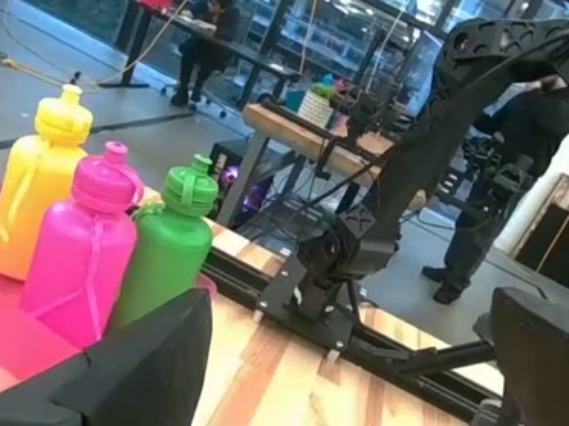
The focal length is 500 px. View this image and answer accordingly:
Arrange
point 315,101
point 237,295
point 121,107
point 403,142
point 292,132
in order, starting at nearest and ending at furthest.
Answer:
point 403,142
point 237,295
point 292,132
point 315,101
point 121,107

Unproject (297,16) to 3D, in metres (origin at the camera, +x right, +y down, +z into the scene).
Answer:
(0.118, -1.714, 4.329)

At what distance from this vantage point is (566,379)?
7.8 centimetres

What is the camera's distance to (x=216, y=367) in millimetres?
520

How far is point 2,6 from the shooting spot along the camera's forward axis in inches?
196.10

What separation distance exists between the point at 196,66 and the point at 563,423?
478.1 centimetres

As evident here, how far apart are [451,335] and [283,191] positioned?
4.345ft

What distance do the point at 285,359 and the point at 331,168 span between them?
132.5 centimetres

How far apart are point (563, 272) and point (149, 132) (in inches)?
149.59

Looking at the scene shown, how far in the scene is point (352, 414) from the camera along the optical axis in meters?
0.538

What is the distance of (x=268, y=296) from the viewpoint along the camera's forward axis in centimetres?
64.1

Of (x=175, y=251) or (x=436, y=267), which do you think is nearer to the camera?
(x=175, y=251)

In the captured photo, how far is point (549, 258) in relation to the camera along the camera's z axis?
171.77 inches

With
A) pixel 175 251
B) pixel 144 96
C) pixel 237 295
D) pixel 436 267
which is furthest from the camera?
pixel 144 96

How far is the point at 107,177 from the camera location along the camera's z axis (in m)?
0.382

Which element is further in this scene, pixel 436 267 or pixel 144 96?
pixel 144 96

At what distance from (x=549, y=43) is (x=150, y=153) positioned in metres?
3.282

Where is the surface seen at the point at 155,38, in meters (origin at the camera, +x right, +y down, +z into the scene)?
(-1.141, -1.547, 4.488)

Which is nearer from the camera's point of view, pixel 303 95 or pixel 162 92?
pixel 303 95

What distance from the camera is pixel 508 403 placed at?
1.154ft

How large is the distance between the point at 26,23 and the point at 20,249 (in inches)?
212.66

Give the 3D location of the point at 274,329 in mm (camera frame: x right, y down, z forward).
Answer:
(-12, 147, 628)

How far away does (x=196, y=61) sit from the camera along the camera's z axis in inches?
179.62
